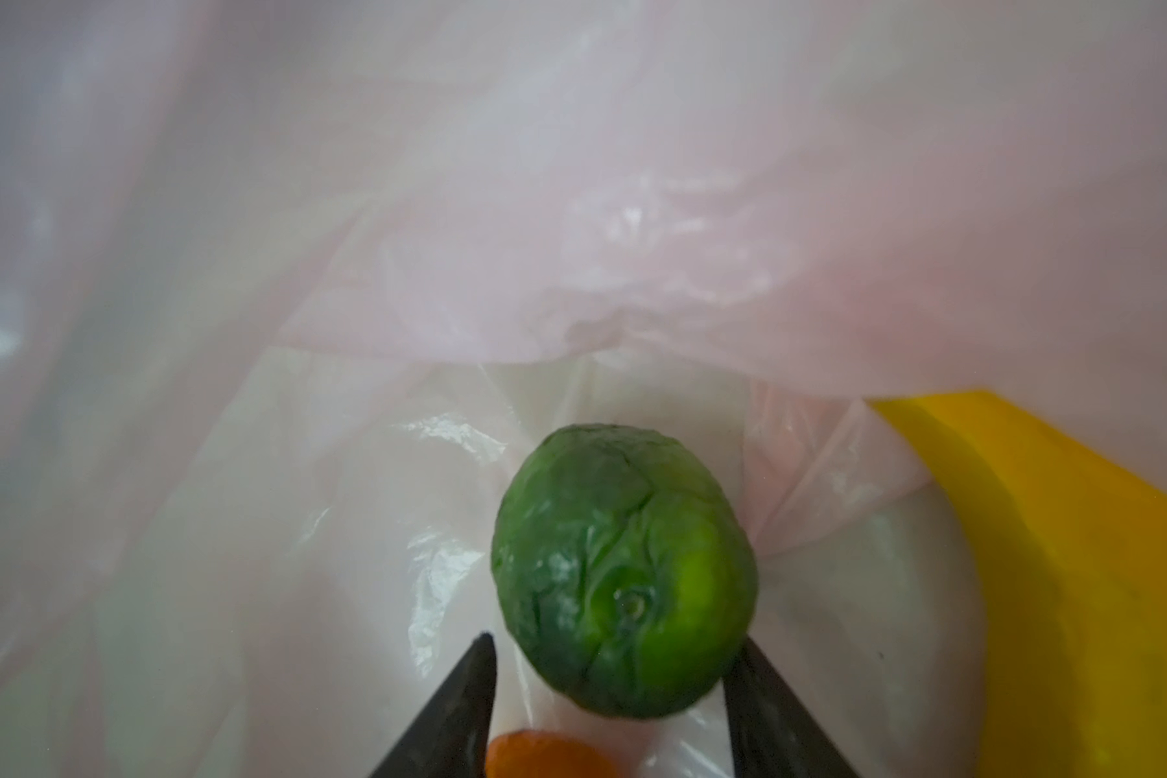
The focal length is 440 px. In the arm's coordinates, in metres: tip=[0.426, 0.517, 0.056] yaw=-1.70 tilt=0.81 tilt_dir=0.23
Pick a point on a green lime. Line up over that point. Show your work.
Green lime: pixel (623, 579)
Where the gripper would land: (605, 662)
Error right in the picture ≈ 0.012 m
Error up in the picture ≈ 0.017 m
Picture right, in the arm's axes = (cos(yaw), sin(yaw)) = (cos(-1.70), sin(-1.70)) = (-0.129, -0.992)
Picture up, in the arm's axes = (-sin(yaw), cos(yaw)) = (0.992, -0.129)
Move = error right · picture right + error up · picture up = 0.012 · (-0.129, -0.992) + 0.017 · (0.992, -0.129) = (0.015, -0.014) m
Target = tip + move = (0.426, 0.517) + (0.015, -0.014) = (0.441, 0.503) m
Distance to move = √(0.015² + (-0.014)²) = 0.021 m
Already lined up (within 0.02 m)? 0.021 ≥ 0.02, so no
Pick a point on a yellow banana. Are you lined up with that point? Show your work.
Yellow banana: pixel (1078, 572)
Where the gripper would land: (605, 662)
Error right in the picture ≈ 0.086 m
Error up in the picture ≈ 0.018 m
Picture right, in the arm's axes = (cos(yaw), sin(yaw)) = (cos(-1.70), sin(-1.70)) = (-0.129, -0.992)
Picture up, in the arm's axes = (-sin(yaw), cos(yaw)) = (0.992, -0.129)
Move = error right · picture right + error up · picture up = 0.086 · (-0.129, -0.992) + 0.018 · (0.992, -0.129) = (0.007, -0.088) m
Target = tip + move = (0.426, 0.517) + (0.007, -0.088) = (0.433, 0.429) m
Distance to move = √(0.007² + (-0.088)²) = 0.088 m
Lined up (within 0.02 m)? 0.088 ≥ 0.02, so no
